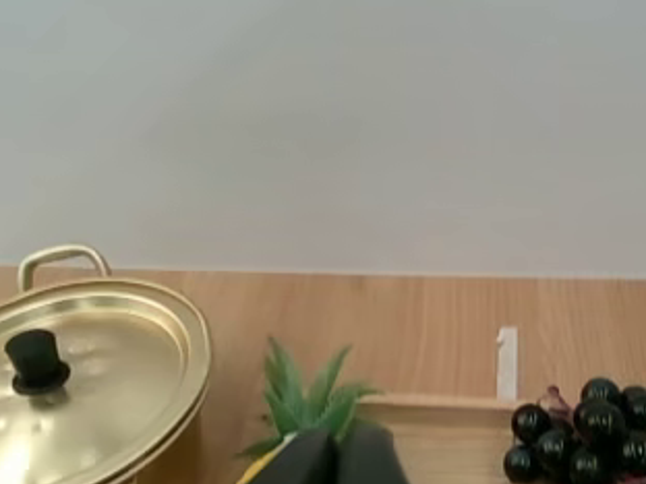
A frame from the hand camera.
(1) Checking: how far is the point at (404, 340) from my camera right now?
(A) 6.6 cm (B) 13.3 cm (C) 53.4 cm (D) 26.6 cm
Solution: C
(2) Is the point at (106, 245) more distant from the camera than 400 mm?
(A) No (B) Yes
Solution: B
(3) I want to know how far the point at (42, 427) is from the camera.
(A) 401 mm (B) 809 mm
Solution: A
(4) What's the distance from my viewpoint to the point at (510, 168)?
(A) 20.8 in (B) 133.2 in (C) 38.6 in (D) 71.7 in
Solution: A
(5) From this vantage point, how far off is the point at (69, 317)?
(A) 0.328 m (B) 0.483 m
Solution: B
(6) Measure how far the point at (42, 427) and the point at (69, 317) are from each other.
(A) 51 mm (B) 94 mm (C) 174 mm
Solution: B
